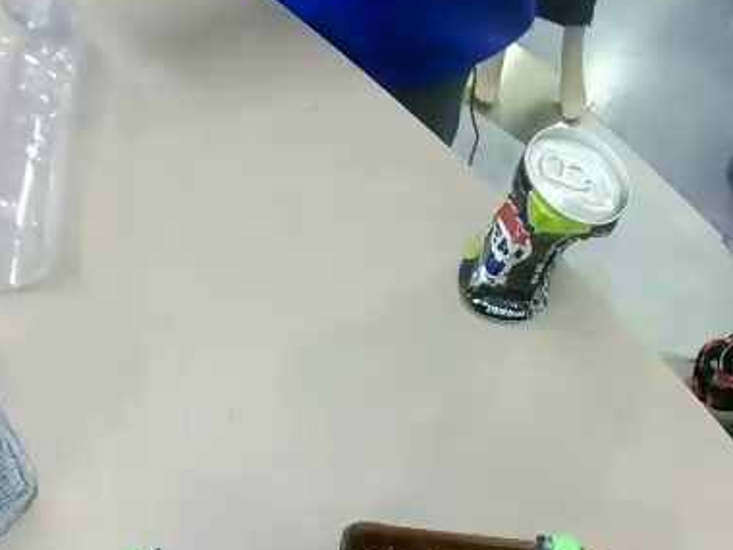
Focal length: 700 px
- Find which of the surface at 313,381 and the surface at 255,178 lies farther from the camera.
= surface at 255,178
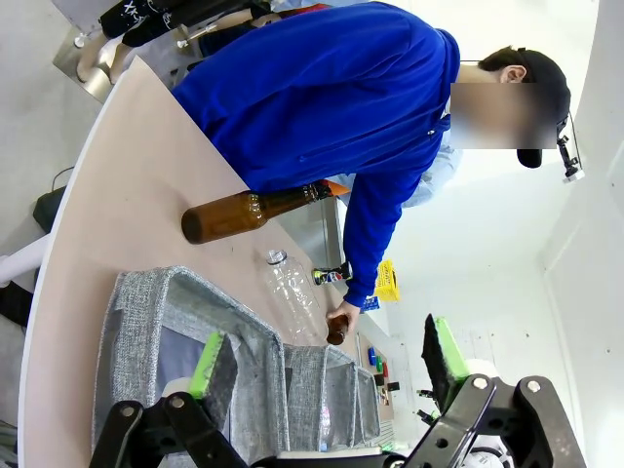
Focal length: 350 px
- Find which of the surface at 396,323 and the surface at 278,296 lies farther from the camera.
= surface at 396,323
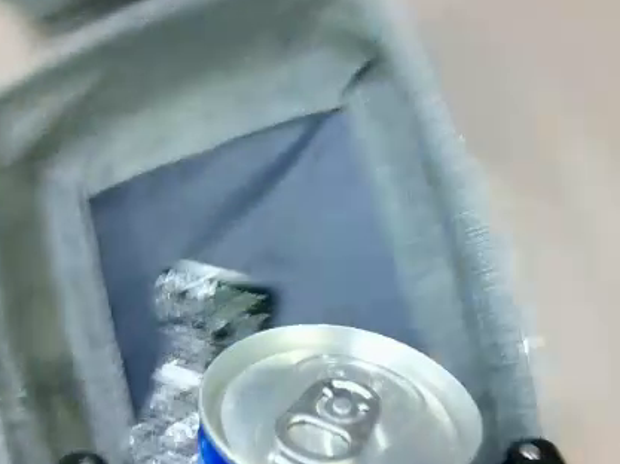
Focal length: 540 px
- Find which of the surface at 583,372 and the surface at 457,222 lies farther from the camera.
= surface at 583,372
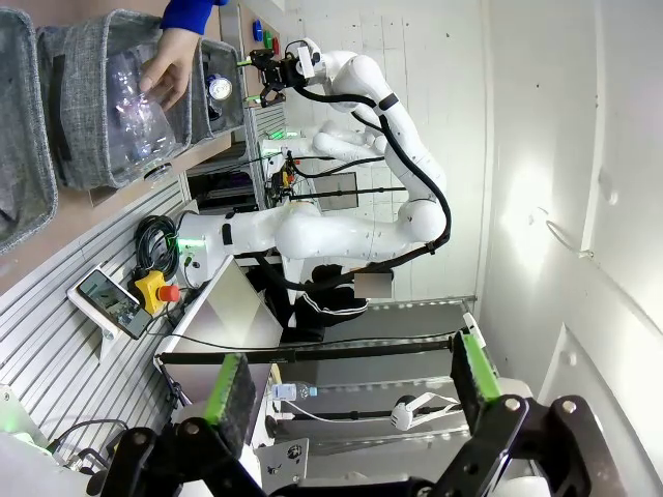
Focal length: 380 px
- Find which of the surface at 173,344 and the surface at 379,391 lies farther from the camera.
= surface at 379,391
